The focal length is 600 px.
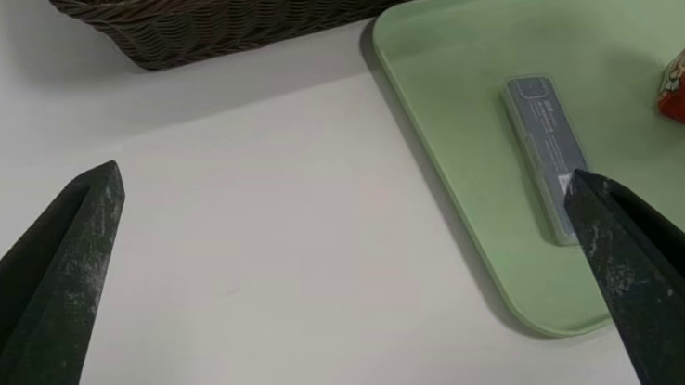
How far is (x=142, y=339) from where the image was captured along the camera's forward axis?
338 mm

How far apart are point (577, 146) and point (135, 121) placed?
0.983ft

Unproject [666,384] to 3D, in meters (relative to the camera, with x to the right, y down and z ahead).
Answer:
(0.049, 0.029, 0.093)

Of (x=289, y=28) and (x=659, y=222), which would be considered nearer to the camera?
(x=659, y=222)

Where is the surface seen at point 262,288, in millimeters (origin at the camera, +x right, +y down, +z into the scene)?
(-49, 58, 357)

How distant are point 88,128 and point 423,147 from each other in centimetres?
23.1

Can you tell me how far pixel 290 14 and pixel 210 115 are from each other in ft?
0.295

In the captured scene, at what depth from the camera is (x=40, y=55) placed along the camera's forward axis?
0.435 m

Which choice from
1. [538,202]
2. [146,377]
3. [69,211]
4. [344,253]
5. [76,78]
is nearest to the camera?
[69,211]

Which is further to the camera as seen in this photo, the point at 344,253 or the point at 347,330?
the point at 344,253

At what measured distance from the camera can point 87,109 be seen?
413 millimetres

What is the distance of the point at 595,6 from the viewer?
19.16 inches

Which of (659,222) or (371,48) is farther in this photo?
(371,48)

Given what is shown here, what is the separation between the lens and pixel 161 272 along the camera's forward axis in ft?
1.176

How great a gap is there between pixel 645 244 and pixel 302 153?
0.317 meters

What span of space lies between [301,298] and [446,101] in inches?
6.98

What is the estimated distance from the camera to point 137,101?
0.419m

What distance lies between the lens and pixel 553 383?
1.121ft

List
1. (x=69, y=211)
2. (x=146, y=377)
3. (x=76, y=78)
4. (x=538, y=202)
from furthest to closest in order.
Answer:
1. (x=76, y=78)
2. (x=538, y=202)
3. (x=146, y=377)
4. (x=69, y=211)

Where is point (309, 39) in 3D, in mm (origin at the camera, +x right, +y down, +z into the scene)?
(-26, -116, 456)

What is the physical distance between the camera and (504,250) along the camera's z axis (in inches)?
14.87

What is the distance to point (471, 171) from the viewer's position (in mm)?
404

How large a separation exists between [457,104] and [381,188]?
89 millimetres
